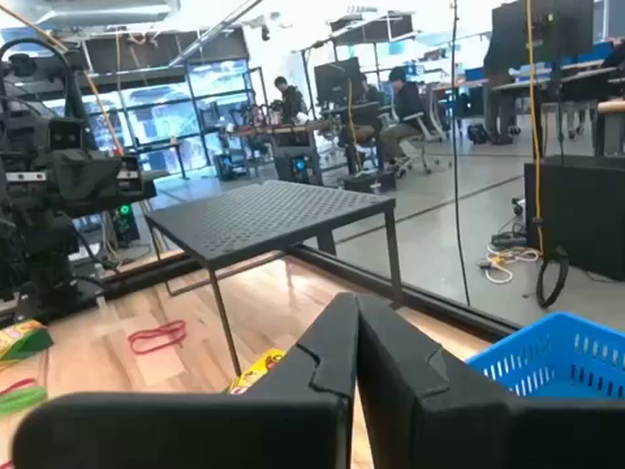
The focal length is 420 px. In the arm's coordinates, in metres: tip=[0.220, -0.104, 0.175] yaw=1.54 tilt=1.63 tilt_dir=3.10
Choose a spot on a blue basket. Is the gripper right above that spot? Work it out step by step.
Blue basket: pixel (565, 358)
Going straight down, the gripper lands: below the image
Error right in the image ~ 0.165 m
Error up in the image ~ 0.197 m
Image right, in the arm's axes = (cos(yaw), sin(yaw)) = (cos(1.54), sin(1.54)) = (0.031, 1.000)
Image up, in the arm's axes = (-sin(yaw), cos(yaw)) = (-1.000, 0.031)
Move = error right * image right + error up * image up = 0.165 * (0.031, 1.000) + 0.197 * (-1.000, 0.031) = (-0.192, 0.171) m
Goal = tip + move = (0.220, -0.104) + (-0.192, 0.171) = (0.028, 0.067) m
Length of the move = sqrt((-0.192)**2 + 0.171**2) = 0.257 m
Lined up (within 0.02 m)? 0.257 >= 0.02, so no
